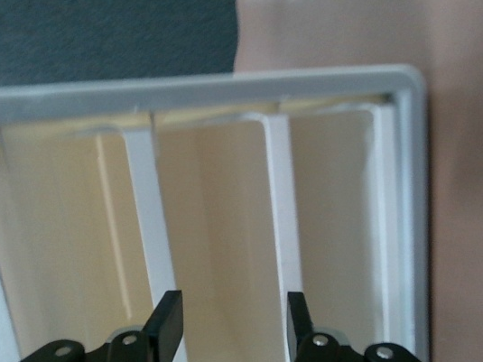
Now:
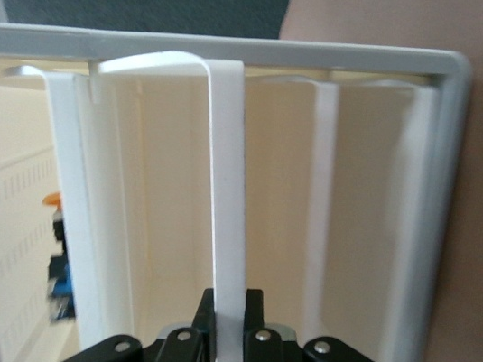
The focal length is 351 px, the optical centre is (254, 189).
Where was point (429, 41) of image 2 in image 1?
[376, 58]
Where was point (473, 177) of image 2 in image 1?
[448, 193]
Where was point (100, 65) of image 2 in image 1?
[7, 134]
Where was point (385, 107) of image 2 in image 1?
[342, 132]
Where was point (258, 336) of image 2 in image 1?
on the gripper
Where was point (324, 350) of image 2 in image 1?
on the gripper
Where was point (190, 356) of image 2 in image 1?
on the gripper
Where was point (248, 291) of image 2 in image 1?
on the gripper
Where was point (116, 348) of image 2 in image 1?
on the gripper
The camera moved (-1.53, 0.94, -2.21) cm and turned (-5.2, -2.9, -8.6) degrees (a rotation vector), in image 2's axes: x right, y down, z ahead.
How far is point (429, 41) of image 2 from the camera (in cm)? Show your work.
In image 1: (376, 58)
Lens distortion: small
Corrected for the turn = (376, 58) rotated by (5.2, 2.9, 8.6) degrees = (423, 40)
Parallax in x = 423 - 429 = -6 px, too small to triangulate
Estimated depth ≈ 24.5 cm
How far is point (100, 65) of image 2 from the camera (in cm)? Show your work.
In image 1: (7, 134)
Lens distortion: small
Corrected for the turn = (7, 134) rotated by (5.2, 2.9, 8.6) degrees = (40, 68)
Parallax in x = 40 - 100 = -60 px
Pixels from centre = 40 - 254 = -214 px
Depth = (focal length · move right - pixels from centre · move ahead) / parallax = (351 · (-1.53) - (-214) · (-2.21)) / (-60) = (-537.03 - 472.94) / (-60) = -1009.97 / (-60) = 16.8 cm
